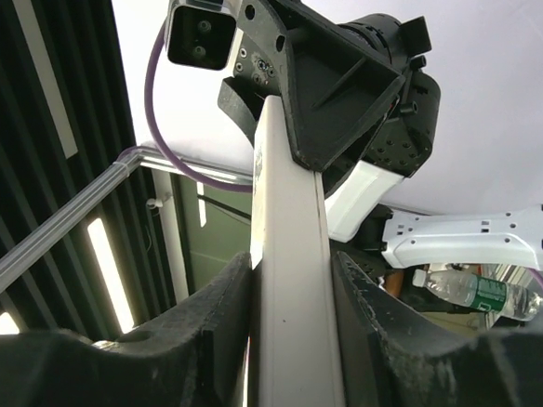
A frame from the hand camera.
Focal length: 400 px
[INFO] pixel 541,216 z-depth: 16.7 inches.
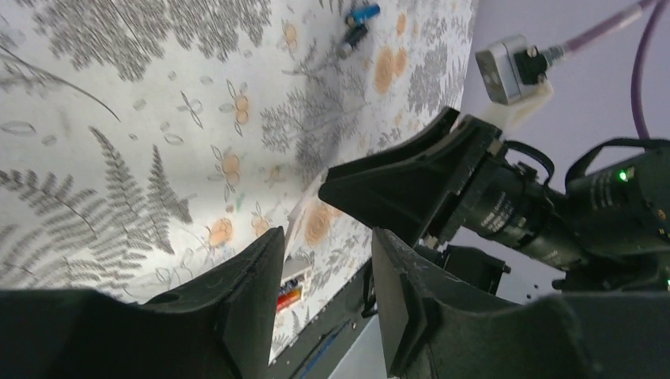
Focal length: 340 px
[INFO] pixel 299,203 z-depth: 10.8 inches.
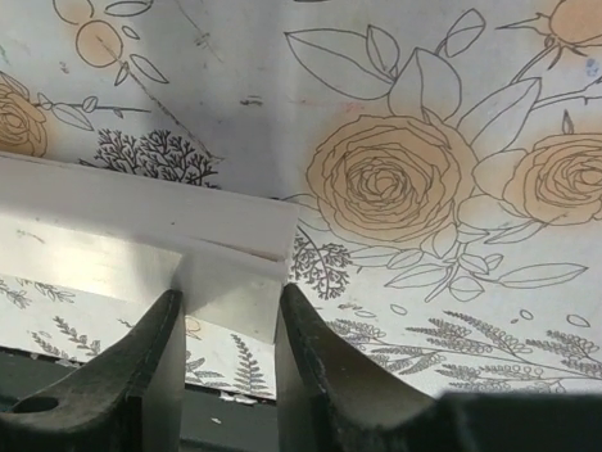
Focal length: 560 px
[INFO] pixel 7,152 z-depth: 6.1 inches.
